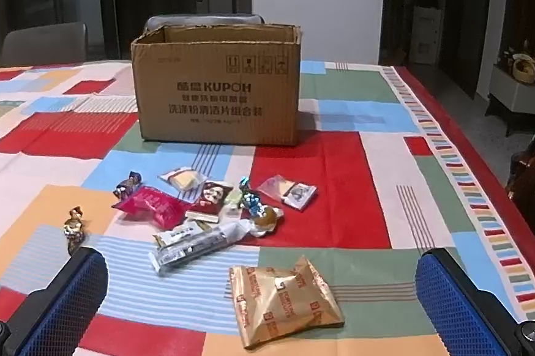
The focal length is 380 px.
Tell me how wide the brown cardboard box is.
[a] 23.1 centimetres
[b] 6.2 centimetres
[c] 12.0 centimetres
[a]
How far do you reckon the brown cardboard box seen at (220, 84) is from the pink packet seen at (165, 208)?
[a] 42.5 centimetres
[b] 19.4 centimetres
[b]
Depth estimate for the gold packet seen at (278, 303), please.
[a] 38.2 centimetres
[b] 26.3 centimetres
[b]
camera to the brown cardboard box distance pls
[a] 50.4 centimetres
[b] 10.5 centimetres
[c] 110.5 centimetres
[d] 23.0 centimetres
[a]
